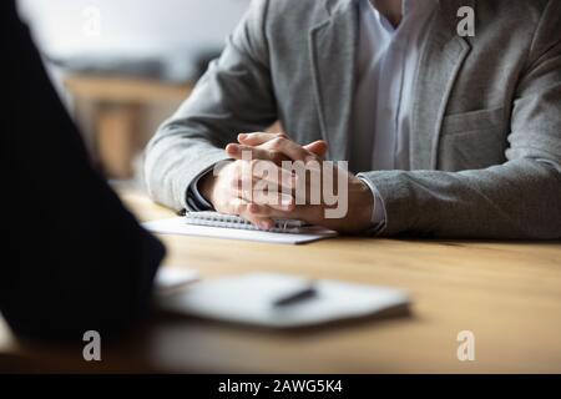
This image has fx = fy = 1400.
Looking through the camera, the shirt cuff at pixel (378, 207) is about 5.6 ft away.
